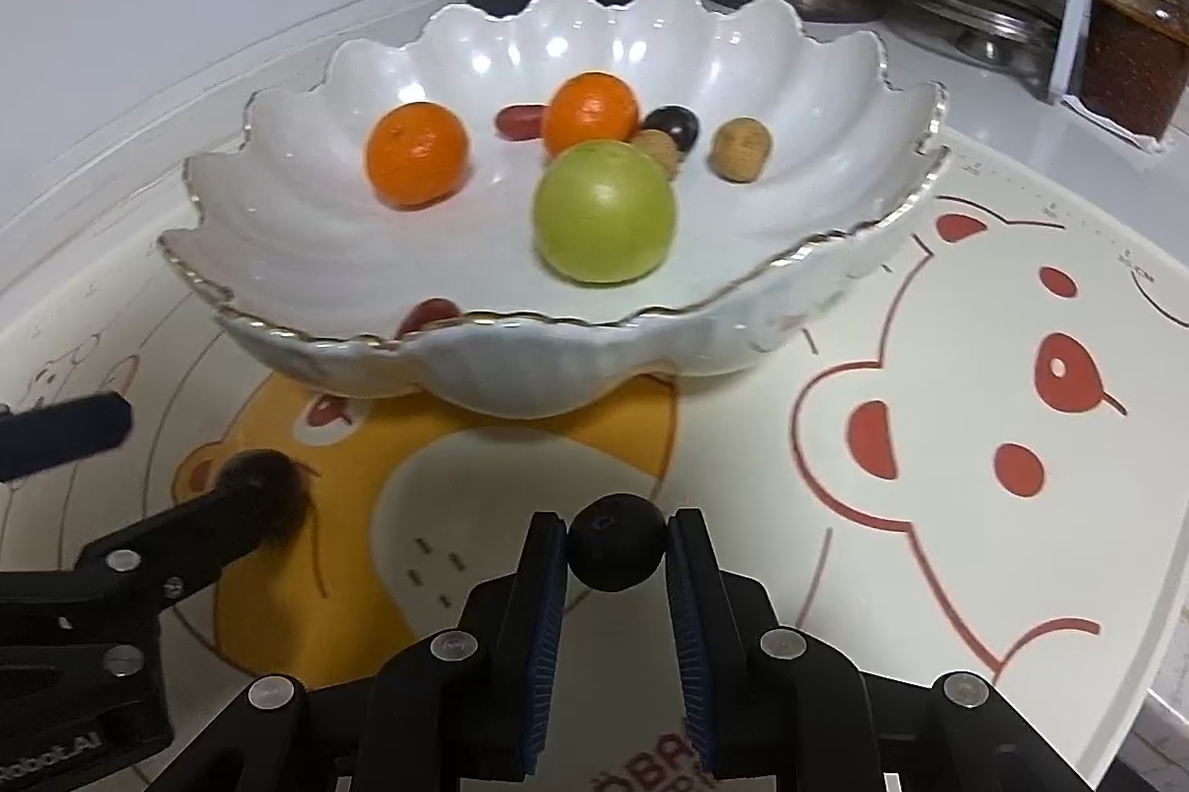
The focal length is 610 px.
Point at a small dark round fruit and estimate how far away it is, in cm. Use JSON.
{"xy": [616, 542], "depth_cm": 11.6}
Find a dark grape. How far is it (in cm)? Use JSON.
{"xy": [673, 125], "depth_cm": 25.4}
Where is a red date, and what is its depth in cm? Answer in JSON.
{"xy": [522, 120], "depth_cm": 28.6}
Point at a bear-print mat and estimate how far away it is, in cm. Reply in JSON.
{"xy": [1051, 530], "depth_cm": 14.1}
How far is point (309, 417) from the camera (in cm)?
19.0
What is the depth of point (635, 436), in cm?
17.7
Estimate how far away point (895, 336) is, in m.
0.20
